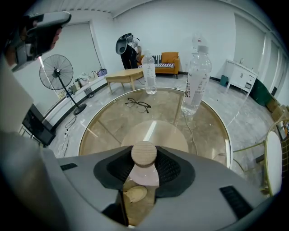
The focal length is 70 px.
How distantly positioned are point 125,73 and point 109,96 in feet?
2.63

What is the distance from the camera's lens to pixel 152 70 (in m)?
0.30

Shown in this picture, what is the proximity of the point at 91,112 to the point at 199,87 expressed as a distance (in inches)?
63.39

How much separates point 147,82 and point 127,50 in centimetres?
180.3

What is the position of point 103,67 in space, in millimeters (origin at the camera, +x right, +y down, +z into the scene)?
(-1490, -1700, 2061)

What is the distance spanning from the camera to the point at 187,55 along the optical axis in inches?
60.01

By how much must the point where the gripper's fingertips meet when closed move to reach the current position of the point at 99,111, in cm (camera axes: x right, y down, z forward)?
(-24.6, -6.4, 24.7)

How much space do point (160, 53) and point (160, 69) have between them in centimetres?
81.9

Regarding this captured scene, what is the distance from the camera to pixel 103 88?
7.183 feet

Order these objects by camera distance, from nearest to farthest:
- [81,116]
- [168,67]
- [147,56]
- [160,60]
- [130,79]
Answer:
[147,56], [130,79], [81,116], [168,67], [160,60]

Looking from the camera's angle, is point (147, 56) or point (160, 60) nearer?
point (147, 56)

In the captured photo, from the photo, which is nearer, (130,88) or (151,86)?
(151,86)

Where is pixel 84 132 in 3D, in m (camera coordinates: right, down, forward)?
(-0.289, 0.090, 0.269)

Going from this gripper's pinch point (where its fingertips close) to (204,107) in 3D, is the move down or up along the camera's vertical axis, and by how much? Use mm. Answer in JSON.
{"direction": "up", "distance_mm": 84}

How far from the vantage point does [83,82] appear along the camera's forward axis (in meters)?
1.59

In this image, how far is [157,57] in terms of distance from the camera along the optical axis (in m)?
1.96

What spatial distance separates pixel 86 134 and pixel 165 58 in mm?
2582

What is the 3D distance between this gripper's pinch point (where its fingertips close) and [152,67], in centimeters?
33.3

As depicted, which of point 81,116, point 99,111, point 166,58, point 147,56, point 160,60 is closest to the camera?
point 147,56

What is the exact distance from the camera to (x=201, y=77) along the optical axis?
0.14 meters

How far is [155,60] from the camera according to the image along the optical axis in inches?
80.81

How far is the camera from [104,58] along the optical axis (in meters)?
1.85

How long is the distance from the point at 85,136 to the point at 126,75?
0.90m

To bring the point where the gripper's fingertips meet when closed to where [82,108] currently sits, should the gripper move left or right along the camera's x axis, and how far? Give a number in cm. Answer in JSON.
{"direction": "left", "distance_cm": 151.5}

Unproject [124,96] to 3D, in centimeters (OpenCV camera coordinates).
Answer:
(-12.9, -11.3, 43.1)

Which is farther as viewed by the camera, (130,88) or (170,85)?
(130,88)

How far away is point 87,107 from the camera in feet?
4.60
